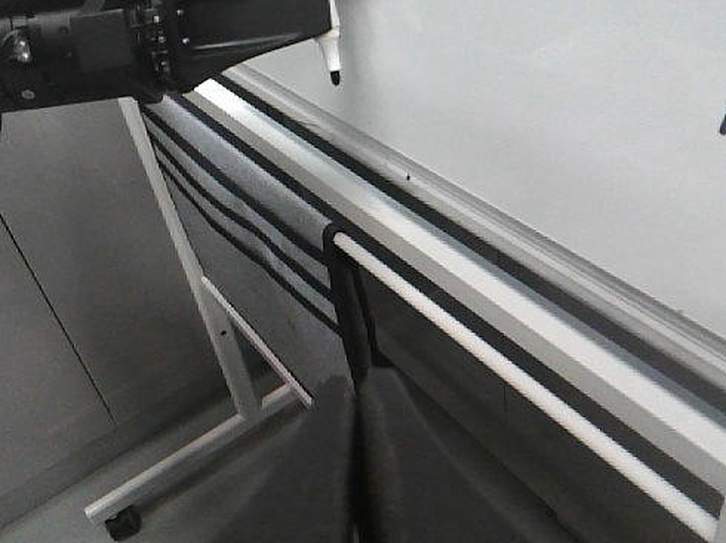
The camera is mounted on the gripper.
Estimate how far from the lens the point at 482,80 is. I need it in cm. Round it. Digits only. 29
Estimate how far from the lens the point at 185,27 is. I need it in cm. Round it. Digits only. 30
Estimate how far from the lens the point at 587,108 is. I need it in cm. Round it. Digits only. 25
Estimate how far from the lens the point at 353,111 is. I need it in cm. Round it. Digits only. 39
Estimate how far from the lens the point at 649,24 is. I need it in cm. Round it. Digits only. 21
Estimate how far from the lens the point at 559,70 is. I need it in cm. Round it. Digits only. 25
